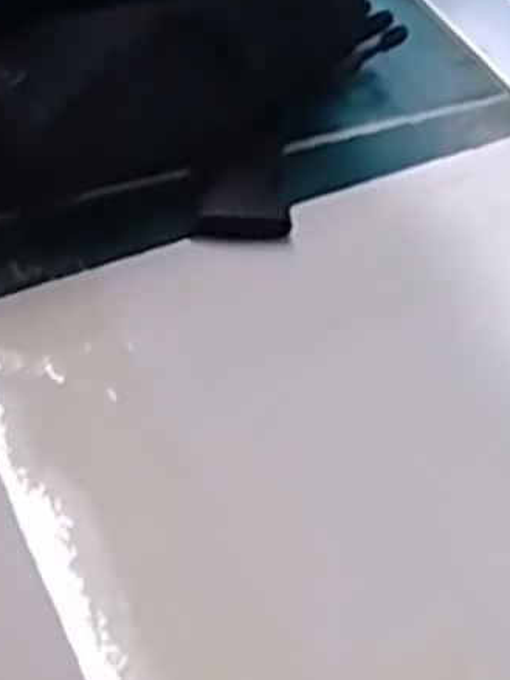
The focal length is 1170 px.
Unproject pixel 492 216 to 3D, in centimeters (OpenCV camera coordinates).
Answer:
(7.8, -4.0, 38.1)

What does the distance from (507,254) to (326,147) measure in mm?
71

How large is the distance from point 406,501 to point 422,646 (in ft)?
0.14

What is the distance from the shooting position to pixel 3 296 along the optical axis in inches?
13.28

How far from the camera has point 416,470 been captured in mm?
328

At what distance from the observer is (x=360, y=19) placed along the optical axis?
1.398 ft

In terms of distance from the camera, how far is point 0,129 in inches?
13.58

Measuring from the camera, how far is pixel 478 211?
38.2 cm

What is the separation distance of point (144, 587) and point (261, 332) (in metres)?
0.09

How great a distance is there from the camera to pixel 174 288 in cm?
34.6

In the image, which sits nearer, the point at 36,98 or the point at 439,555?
the point at 439,555

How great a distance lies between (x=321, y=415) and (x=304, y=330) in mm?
28

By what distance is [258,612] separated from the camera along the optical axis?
0.29 m

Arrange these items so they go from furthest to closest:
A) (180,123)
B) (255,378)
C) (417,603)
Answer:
(180,123) → (255,378) → (417,603)

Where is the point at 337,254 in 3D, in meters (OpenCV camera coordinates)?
(0.025, -0.026, 0.364)

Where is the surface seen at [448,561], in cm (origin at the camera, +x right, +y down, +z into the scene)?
(5.0, 5.6, 31.0)

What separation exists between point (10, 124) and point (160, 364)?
0.09 m

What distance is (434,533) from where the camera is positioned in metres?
0.32

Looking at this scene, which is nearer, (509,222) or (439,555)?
(439,555)

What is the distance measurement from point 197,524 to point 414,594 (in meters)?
0.06

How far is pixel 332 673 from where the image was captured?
283 millimetres

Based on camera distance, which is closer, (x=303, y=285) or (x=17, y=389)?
(x=17, y=389)

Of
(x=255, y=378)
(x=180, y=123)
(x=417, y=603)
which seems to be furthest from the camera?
(x=180, y=123)
